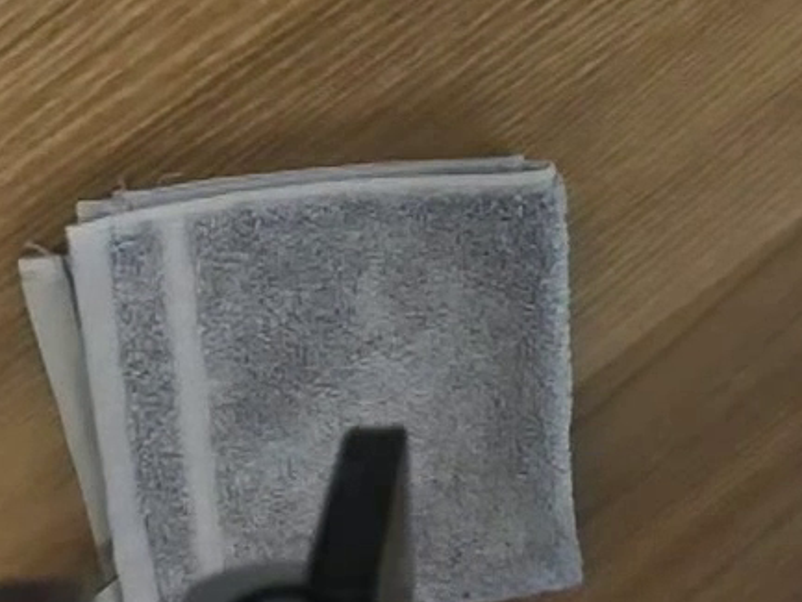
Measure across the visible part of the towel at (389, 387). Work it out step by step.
Actual size ≈ 16.2 cm
Edges: (94, 428), (571, 362)
Apparent size = √((571 - 94)² + (428 - 362)²) = 482 px
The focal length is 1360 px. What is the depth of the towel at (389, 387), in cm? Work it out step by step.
Depth = focal length × actual size / apparent size = 1360 × 16.2 / 482 = 45.7 cm
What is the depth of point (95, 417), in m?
0.451
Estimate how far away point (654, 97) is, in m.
0.483
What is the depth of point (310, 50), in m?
0.444
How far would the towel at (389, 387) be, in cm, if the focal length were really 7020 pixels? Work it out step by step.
Depth = focal length × actual size / apparent size = 7020 × 16.2 / 482 = 235.9 cm
